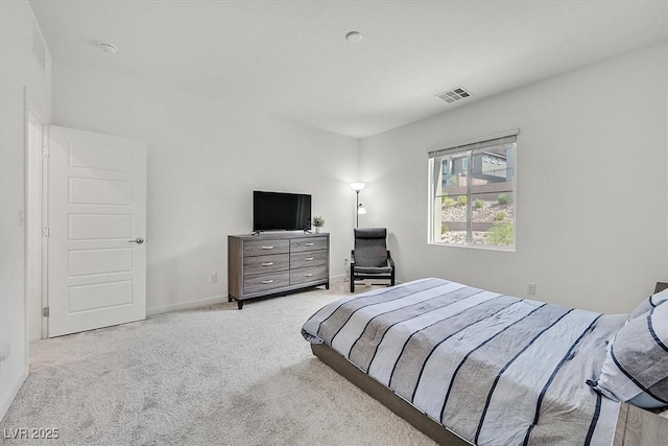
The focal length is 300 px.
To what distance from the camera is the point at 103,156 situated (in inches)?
117

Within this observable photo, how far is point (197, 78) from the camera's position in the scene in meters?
3.27

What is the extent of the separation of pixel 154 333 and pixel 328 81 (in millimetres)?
3162

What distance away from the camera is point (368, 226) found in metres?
5.36

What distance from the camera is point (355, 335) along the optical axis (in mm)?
1926

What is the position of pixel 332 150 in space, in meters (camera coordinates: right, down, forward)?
(-0.03, -1.26, 5.18)

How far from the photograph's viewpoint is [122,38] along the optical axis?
2.55 metres

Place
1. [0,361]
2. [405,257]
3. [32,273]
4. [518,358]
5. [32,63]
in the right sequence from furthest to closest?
[405,257]
[32,273]
[32,63]
[0,361]
[518,358]

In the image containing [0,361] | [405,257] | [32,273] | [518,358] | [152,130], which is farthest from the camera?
[405,257]

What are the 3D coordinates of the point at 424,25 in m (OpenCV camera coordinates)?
(0.72, -1.57, 2.36)

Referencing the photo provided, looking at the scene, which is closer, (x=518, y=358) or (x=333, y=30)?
(x=518, y=358)

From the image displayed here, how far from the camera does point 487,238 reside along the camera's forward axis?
12.7 ft

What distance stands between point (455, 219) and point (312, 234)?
2.07 metres

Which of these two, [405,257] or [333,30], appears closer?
[333,30]

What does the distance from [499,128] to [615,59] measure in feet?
3.67

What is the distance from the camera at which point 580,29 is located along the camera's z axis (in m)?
2.39

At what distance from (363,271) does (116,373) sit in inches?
119

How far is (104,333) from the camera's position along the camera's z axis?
112 inches

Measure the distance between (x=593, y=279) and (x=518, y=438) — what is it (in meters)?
2.67

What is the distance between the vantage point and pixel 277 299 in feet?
13.4

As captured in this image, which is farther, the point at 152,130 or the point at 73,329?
the point at 152,130

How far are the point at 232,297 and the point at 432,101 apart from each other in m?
3.66

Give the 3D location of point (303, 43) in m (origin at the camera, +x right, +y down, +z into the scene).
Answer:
(-0.27, -1.57, 2.59)
